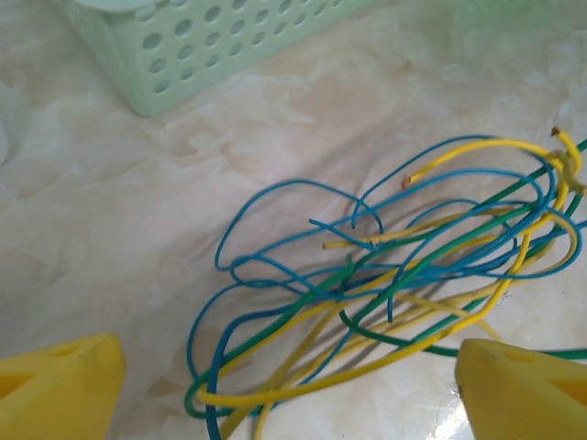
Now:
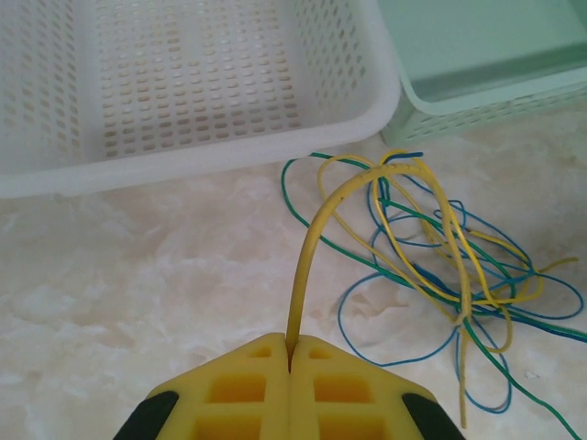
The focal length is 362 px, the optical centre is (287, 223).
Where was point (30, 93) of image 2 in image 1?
out of view
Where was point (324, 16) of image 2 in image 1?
out of view
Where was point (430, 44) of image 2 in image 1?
out of view
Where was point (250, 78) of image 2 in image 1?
out of view
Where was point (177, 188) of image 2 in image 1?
out of view
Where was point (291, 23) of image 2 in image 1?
out of view
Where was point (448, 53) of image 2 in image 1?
out of view
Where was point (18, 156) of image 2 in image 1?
out of view
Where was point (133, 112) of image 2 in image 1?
out of view
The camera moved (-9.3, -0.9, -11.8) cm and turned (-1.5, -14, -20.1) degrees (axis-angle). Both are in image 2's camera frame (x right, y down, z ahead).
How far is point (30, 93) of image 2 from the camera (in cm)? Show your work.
Match in image 1: out of view, so can't triangulate
Depth by eye ≈ 25.3 cm
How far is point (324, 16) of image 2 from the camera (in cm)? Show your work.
Match in image 1: out of view, so can't triangulate
Depth by eye ≈ 27.5 cm
